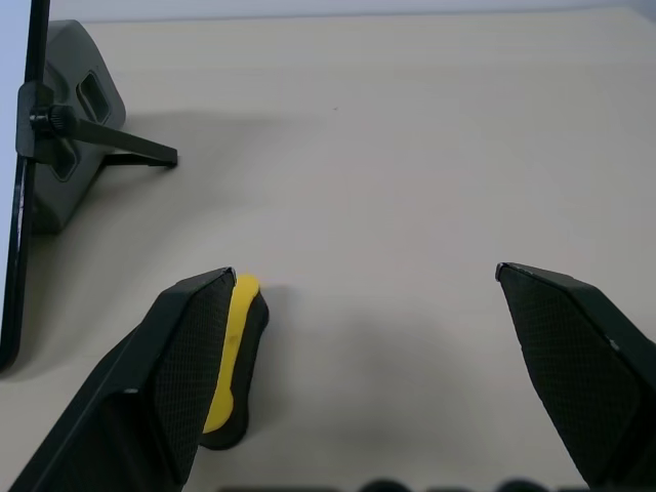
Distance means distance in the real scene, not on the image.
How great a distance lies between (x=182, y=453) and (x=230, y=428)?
81 mm

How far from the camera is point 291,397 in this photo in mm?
161

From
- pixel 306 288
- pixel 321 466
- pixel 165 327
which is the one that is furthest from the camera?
pixel 306 288

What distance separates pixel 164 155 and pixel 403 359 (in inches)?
7.41

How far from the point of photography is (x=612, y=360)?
63 millimetres

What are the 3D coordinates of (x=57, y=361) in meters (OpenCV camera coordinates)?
(-0.114, 0.050, 0.173)

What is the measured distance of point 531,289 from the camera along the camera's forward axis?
0.087 m

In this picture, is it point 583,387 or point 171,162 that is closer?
point 583,387

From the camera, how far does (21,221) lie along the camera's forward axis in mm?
172

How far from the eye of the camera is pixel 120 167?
0.267 metres

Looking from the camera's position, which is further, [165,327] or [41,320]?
[41,320]

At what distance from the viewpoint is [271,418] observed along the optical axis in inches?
6.14

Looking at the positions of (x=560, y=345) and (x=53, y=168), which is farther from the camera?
(x=53, y=168)

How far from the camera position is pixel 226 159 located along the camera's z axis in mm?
263

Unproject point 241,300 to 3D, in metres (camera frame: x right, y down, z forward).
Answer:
(-0.033, 0.022, 0.162)

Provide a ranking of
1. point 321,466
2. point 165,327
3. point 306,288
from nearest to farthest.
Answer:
1. point 165,327
2. point 321,466
3. point 306,288

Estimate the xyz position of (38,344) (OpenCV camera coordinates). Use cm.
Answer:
(-12.7, 4.4, 17.8)

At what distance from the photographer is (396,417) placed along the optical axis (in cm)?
14.7

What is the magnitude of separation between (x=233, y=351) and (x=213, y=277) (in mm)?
66

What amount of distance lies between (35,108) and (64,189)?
0.062m

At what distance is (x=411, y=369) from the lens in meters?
0.158

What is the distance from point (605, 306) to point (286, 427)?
119mm

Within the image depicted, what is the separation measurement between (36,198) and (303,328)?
0.153 metres
